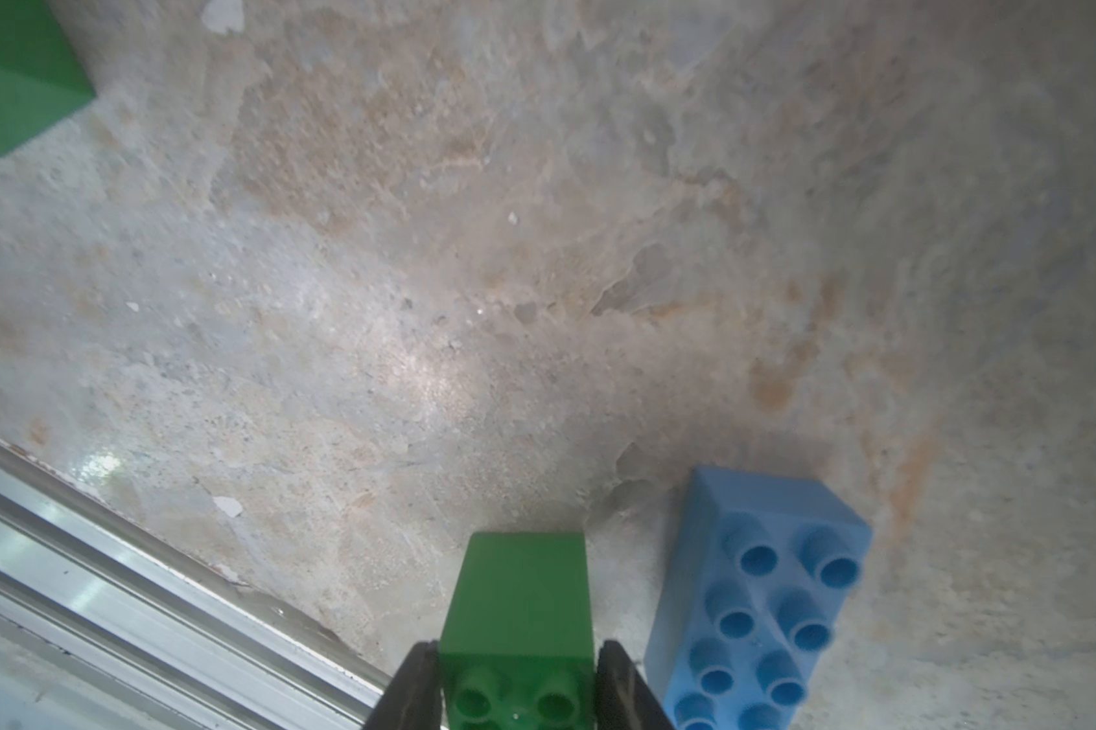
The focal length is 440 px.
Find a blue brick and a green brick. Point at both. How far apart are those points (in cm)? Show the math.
Blue brick: at (773, 543), depth ≈ 9.1 cm
Green brick: at (518, 632), depth ≈ 8.8 cm
Difference across the image ≈ 5.6 cm
Depth difference = 9.1 - 8.8 = 0.3 cm
Distance = sqrt(difference across the image^2 + depth difference^2) = sqrt(5.6^2 + 0.3^2) = 5.6 cm
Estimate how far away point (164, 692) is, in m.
0.154
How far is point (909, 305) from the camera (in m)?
0.093
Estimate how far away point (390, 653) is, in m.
0.140
